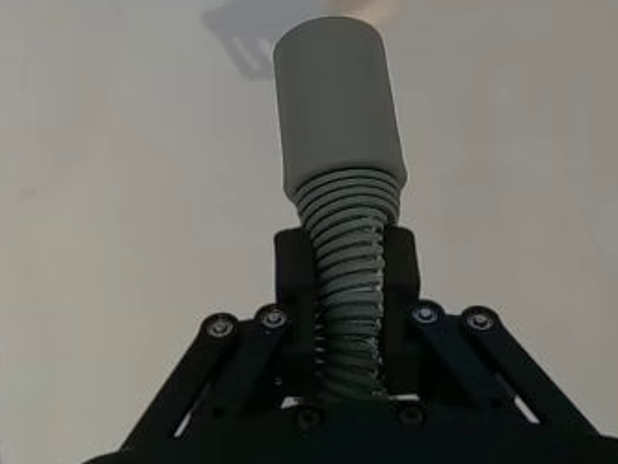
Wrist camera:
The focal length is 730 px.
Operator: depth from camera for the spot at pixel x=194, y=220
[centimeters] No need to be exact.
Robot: 30 centimeters.
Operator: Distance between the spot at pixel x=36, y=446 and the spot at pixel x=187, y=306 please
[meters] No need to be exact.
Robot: 0.07 meters.
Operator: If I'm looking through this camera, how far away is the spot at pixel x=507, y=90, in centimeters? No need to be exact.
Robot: 39 centimeters.
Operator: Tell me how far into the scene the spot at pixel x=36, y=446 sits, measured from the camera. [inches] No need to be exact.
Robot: 9 inches.
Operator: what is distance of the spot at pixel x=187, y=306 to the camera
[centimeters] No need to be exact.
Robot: 27 centimeters.
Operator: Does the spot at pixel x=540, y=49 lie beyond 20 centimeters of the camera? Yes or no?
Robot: Yes.
